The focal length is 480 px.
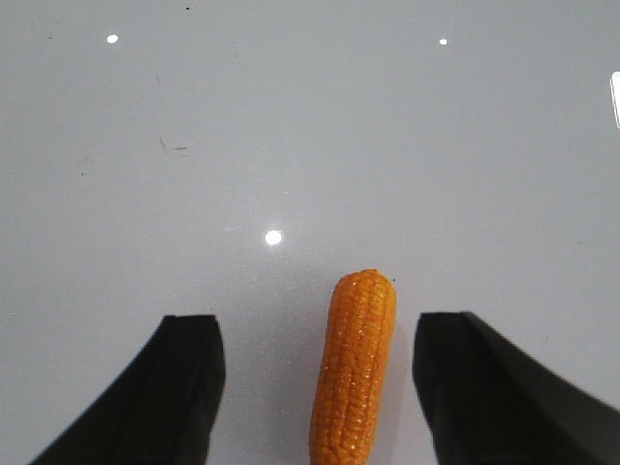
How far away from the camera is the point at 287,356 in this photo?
34.1cm

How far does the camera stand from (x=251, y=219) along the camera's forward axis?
40.6 centimetres

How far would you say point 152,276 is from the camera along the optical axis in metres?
0.383

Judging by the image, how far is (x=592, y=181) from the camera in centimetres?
39.8

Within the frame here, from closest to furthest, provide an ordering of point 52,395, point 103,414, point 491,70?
point 103,414 → point 52,395 → point 491,70

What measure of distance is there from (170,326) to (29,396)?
0.301 m

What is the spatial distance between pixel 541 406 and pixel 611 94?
1.542 ft

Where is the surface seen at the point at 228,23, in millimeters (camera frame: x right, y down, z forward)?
(-91, -228, 554)

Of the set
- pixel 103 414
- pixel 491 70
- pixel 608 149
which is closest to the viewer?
pixel 103 414

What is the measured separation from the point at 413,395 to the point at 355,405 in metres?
0.060

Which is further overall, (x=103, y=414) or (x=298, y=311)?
(x=298, y=311)

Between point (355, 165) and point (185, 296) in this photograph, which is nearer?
point (185, 296)

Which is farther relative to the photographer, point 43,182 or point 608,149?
point 43,182

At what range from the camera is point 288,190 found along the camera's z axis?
420 millimetres

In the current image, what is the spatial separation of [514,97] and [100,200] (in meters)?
0.396

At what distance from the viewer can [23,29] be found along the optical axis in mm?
581

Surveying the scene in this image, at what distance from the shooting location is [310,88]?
486 mm

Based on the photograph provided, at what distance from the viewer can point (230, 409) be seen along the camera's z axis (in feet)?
1.065

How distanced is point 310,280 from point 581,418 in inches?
11.85

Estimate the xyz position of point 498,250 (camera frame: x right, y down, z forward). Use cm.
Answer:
(14.8, 2.2, 37.1)

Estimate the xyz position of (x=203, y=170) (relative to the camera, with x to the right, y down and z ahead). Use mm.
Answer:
(-95, -46, 439)

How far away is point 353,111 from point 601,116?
8.77 inches

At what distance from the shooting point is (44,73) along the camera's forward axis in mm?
532
